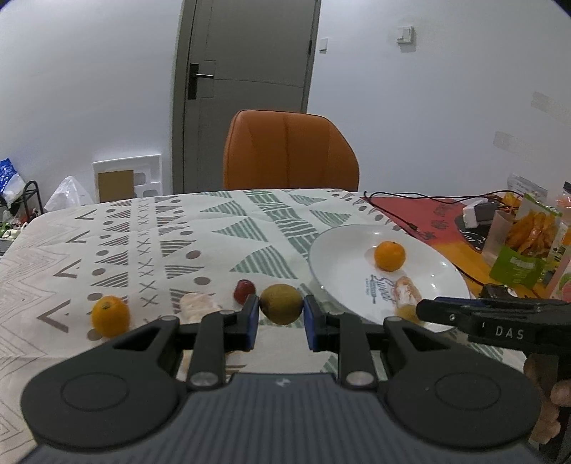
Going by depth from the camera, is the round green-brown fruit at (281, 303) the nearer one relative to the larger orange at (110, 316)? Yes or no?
Yes
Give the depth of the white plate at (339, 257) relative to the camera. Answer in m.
0.335 metres
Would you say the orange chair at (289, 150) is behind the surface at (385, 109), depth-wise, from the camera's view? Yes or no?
No
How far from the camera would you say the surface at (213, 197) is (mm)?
488 millimetres
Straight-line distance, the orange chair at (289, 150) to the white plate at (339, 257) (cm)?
58.0 centimetres
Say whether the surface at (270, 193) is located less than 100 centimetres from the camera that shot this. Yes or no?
Yes
